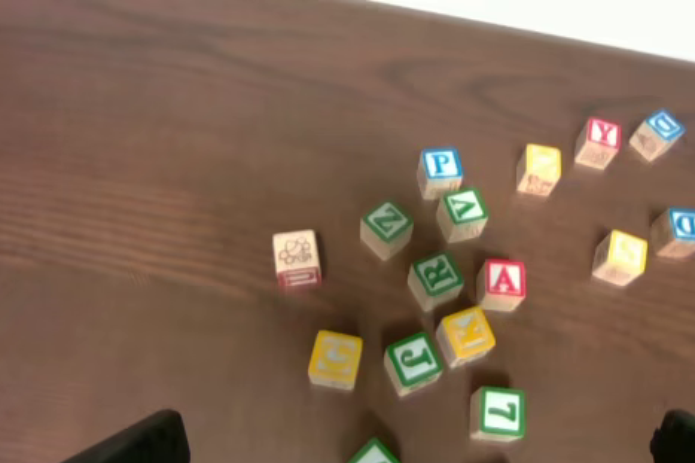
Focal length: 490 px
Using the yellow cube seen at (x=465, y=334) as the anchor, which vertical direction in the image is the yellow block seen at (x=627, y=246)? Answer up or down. up
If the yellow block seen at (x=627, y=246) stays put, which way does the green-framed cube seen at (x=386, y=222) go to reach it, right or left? right
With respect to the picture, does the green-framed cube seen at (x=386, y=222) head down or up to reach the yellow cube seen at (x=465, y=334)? down
